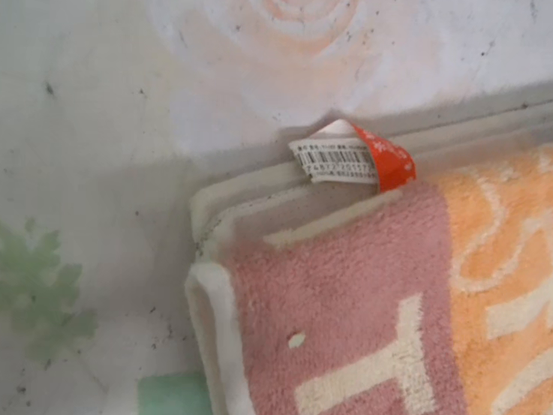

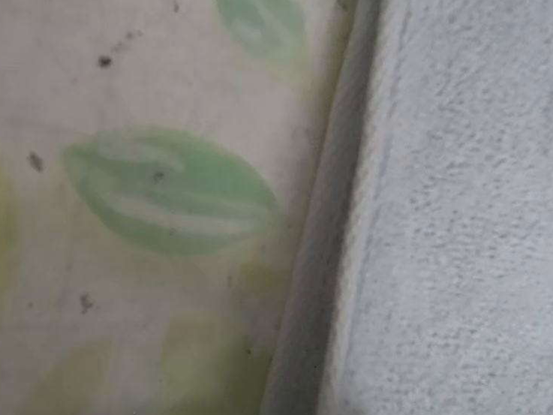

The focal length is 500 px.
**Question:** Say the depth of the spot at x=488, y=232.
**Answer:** Around 10.0 centimeters

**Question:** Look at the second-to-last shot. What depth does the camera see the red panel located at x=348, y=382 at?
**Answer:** Around 13.2 centimeters

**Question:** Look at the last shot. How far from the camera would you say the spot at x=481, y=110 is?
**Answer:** Around 9.4 centimeters

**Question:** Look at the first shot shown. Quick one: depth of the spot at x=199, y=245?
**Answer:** Around 14.1 centimeters

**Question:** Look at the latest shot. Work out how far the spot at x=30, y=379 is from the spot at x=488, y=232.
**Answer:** Around 8.7 centimeters

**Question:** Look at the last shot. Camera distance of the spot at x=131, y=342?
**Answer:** Around 9.0 centimeters

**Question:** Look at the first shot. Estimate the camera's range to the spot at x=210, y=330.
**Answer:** Around 11.6 centimeters

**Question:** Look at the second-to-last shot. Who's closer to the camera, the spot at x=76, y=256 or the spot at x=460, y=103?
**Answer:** The spot at x=76, y=256

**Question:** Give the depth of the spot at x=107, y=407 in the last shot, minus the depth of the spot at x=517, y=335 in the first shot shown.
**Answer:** -6.8 centimeters

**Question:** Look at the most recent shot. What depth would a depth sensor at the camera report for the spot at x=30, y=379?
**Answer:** Around 8.4 centimeters

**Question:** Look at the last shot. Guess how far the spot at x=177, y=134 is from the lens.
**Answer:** Around 8.4 centimeters

